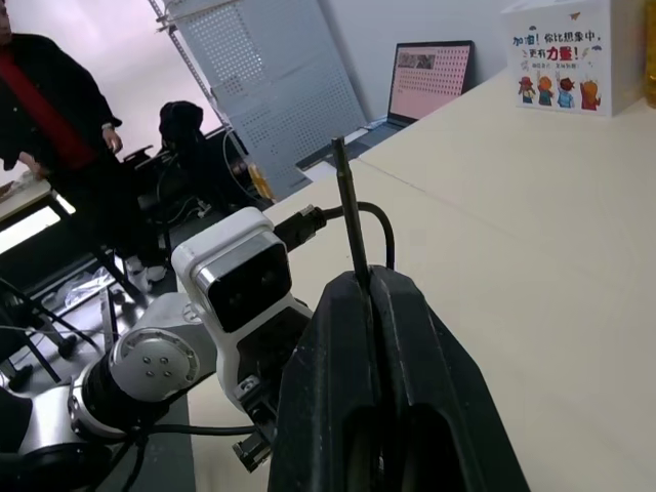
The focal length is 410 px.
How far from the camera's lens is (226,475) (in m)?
0.333

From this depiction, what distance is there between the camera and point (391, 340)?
0.069 m

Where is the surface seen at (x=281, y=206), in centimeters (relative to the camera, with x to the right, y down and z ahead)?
(-7.8, -7.1, 70.0)

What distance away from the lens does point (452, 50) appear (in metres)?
0.865

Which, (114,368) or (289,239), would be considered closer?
(289,239)

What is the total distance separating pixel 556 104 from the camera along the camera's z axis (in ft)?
1.772

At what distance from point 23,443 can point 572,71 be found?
0.665m

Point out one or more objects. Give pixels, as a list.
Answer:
- rod (349, 219)

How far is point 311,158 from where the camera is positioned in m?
1.169

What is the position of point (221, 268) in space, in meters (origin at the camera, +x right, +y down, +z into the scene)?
(-0.044, 0.009, 0.168)

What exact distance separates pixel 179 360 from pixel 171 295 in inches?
1.89

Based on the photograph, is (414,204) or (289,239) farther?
(414,204)

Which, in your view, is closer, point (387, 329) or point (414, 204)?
point (387, 329)

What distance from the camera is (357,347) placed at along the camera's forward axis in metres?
0.066

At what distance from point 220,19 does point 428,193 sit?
1087 millimetres

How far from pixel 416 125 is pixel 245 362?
62.4 centimetres

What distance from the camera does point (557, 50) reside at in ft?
1.647

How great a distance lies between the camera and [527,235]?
1.325ft
